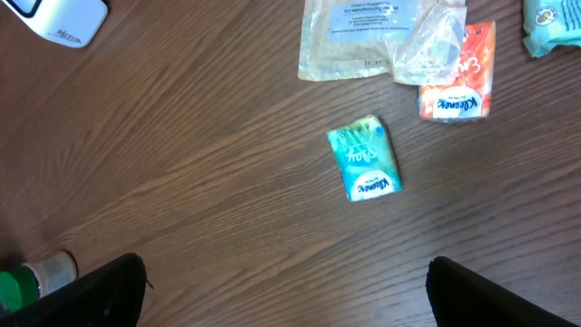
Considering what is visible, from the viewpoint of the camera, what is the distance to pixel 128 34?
403 millimetres

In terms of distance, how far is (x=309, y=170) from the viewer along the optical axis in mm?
327

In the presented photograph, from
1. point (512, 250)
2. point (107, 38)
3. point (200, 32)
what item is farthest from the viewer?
point (107, 38)

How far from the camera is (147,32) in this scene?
1.278 ft

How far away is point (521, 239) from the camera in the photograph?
25.8 cm

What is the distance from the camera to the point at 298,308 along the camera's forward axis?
0.358 meters

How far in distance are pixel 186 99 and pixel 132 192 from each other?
0.175 meters

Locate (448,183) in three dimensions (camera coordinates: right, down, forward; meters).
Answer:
(0.151, 0.020, 0.274)

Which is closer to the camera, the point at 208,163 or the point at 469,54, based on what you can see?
the point at 469,54

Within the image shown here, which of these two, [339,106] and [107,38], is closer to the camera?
[339,106]

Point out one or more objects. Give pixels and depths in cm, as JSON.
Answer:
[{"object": "plastic bag", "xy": [381, 36], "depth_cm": 25.1}, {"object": "teal tissue pack", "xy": [365, 159], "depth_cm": 26.8}]

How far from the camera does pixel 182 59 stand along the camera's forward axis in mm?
373

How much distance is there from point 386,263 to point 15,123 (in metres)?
0.671

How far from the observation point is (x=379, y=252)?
309 millimetres

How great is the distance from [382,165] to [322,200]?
0.280 ft

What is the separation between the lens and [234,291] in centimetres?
39.3

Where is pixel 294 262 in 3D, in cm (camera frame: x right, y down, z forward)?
(0.8, 12.0, 35.1)

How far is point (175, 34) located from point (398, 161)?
309 millimetres
